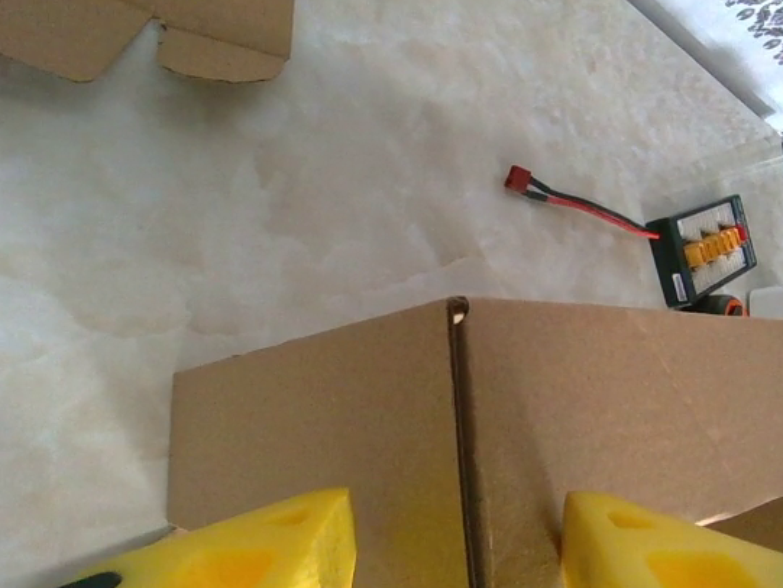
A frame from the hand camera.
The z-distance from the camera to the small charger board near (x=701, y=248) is 425mm.
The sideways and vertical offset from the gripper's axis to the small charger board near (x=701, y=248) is 182mm to the right and 73mm down.
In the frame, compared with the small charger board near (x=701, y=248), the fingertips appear lower.
